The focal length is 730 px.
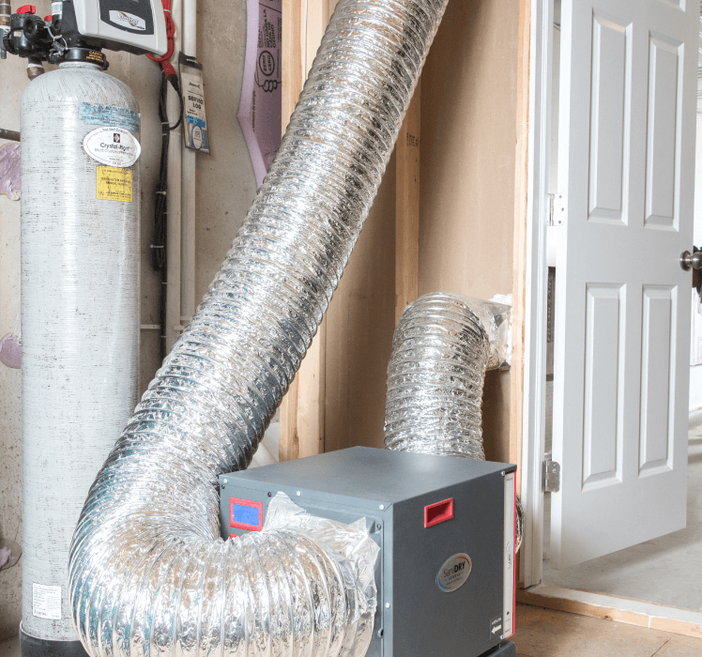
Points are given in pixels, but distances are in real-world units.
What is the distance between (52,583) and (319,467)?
2.44ft

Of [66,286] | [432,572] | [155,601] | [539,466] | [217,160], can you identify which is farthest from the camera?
[217,160]

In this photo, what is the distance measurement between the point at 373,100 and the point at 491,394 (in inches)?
40.7

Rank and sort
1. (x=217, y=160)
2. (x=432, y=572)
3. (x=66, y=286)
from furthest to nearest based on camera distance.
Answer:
(x=217, y=160) → (x=66, y=286) → (x=432, y=572)

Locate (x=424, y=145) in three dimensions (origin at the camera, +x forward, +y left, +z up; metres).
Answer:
(2.51, -0.25, 0.63)

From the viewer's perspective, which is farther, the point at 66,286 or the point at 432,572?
the point at 66,286

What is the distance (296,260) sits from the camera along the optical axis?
1587mm

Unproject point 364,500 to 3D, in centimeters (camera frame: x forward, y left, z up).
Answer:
(124, -2, -29)

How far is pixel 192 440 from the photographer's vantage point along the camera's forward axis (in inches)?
56.5

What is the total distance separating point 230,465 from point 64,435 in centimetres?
47

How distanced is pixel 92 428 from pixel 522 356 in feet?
3.98

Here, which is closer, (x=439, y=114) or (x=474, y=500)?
(x=474, y=500)

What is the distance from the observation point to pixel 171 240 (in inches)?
94.8

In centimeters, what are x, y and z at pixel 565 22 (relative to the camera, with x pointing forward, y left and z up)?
(219, -65, 92)

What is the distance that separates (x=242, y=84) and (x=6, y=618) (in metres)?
1.94

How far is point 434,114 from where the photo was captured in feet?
8.13

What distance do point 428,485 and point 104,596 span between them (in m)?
0.57

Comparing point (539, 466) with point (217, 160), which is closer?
point (539, 466)

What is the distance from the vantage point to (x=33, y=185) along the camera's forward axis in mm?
1696

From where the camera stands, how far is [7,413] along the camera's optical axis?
6.87ft

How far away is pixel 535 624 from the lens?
2.00 meters

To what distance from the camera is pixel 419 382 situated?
1865 mm

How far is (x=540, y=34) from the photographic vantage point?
2.15m
